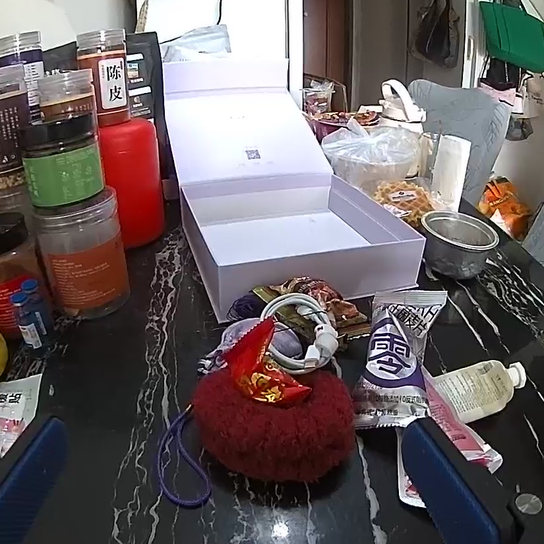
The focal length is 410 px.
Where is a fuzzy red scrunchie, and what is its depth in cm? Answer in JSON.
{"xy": [260, 440], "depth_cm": 21.5}
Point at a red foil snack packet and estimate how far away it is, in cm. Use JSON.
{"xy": [260, 381], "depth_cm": 23.3}
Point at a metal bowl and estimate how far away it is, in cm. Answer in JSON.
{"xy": [450, 244], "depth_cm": 39.0}
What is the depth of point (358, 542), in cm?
19.6
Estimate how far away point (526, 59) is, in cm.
134.4
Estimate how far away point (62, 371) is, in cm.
31.9
